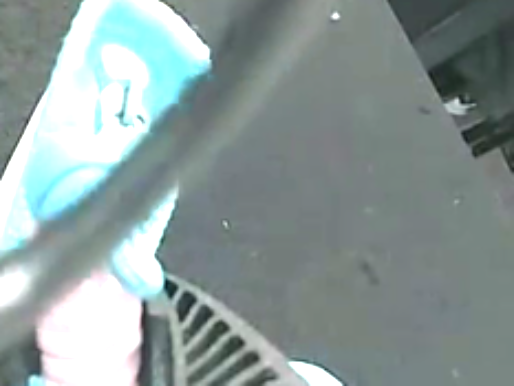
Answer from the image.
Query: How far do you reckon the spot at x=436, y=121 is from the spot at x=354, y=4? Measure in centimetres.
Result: Approx. 8.9 cm
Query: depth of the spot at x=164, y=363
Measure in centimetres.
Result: Approx. 12.0 cm
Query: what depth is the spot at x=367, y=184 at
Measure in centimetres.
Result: Approx. 48.2 cm
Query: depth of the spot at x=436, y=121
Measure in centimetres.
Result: Approx. 53.7 cm
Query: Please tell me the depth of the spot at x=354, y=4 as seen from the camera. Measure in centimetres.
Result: Approx. 53.4 cm
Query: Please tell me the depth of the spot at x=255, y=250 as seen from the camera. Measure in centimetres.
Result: Approx. 42.1 cm
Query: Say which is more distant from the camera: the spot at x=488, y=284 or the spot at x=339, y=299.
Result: The spot at x=488, y=284
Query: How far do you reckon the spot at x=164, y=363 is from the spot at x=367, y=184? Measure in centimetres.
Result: Approx. 37.1 cm
